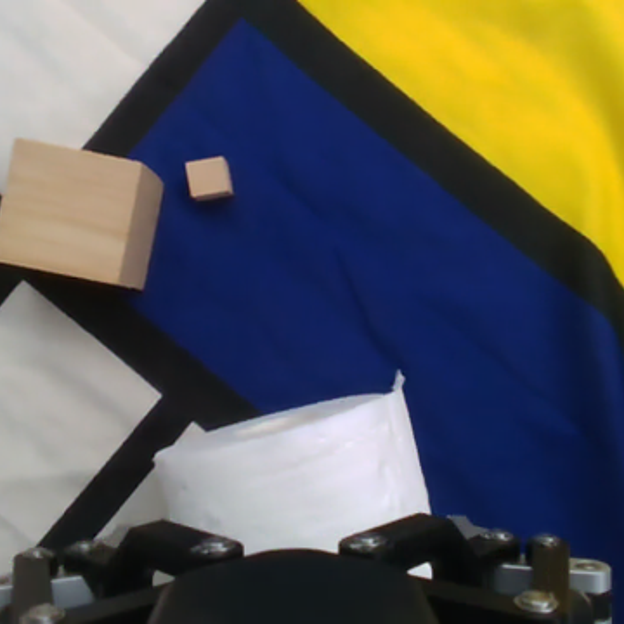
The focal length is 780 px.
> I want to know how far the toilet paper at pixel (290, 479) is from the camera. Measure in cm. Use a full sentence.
The toilet paper at pixel (290, 479) is at a depth of 31.1 cm.
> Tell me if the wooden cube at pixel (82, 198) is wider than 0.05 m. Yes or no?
Yes
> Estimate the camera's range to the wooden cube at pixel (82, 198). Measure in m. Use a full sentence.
Seen from the camera, the wooden cube at pixel (82, 198) lies at a depth of 0.365 m.
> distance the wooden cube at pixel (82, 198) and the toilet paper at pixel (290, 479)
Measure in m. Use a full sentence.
Measured point to point, the wooden cube at pixel (82, 198) and the toilet paper at pixel (290, 479) are 0.163 m apart.
